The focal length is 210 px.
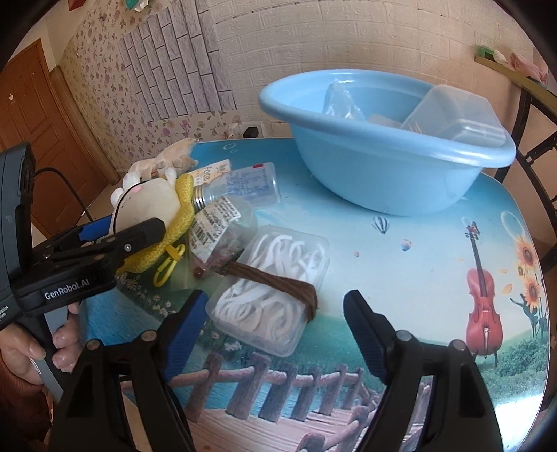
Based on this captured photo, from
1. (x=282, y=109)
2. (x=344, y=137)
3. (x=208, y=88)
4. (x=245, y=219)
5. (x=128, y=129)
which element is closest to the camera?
(x=344, y=137)

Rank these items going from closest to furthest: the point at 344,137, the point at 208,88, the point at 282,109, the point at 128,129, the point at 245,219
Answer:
1. the point at 344,137
2. the point at 282,109
3. the point at 245,219
4. the point at 208,88
5. the point at 128,129

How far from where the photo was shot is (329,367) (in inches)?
4.21

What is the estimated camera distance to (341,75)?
0.223 metres

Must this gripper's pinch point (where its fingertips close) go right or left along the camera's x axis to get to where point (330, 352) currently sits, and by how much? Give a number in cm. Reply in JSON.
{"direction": "right", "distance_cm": 3.2}

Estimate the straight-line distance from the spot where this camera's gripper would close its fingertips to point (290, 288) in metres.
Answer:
0.012

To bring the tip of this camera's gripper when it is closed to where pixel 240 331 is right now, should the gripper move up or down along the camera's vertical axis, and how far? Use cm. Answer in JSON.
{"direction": "down", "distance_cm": 1.8}

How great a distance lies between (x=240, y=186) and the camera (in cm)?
18.2

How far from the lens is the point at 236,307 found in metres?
0.118

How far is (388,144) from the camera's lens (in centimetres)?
8.5

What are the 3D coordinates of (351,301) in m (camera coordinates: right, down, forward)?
(0.037, 0.033, 0.097)

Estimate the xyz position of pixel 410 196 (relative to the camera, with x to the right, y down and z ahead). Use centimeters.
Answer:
(9.9, -2.8, 13.3)

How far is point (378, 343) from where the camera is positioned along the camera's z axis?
0.068m

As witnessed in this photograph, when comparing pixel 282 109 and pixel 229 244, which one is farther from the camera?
pixel 229 244

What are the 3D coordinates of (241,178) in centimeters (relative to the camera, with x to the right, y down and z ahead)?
(-3.1, -4.9, 18.2)

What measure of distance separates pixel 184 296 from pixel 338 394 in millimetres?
132

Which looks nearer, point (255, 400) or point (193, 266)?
point (255, 400)

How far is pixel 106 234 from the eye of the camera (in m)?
0.171

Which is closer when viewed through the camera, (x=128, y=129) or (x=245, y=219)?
(x=245, y=219)

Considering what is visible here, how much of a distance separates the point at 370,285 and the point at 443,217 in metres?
0.110

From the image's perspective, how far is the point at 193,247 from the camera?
15.5 centimetres

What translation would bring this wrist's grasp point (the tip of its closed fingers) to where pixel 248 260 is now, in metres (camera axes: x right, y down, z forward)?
(-0.020, -0.020, 0.010)

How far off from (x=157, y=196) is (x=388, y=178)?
0.171 meters

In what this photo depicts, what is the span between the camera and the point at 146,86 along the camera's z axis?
76.2cm

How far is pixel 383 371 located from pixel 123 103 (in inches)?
61.99

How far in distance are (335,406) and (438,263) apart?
129mm

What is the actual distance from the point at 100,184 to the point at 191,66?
1704 millimetres
